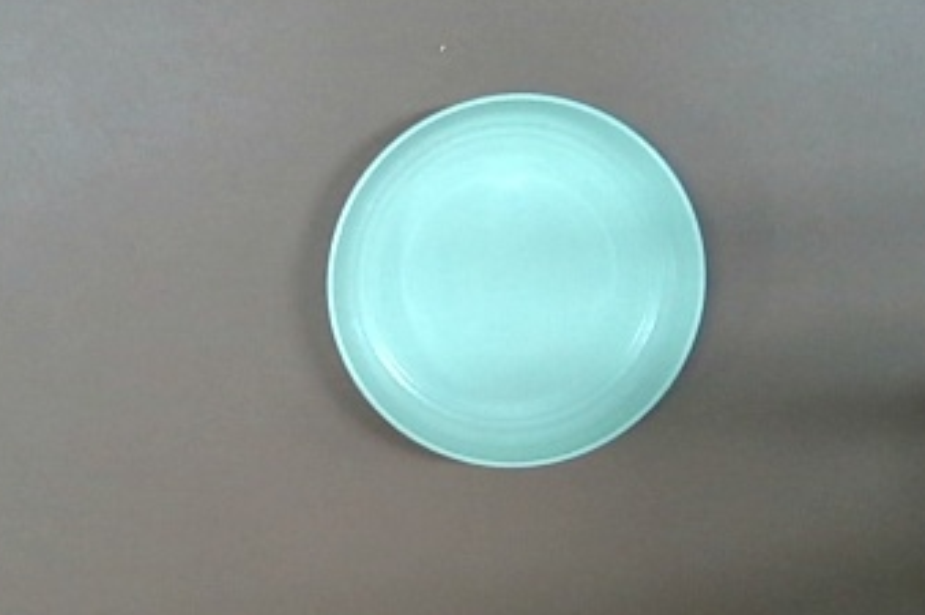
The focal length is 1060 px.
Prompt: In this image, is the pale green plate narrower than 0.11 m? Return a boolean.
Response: False

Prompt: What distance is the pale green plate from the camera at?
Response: About 0.536 m

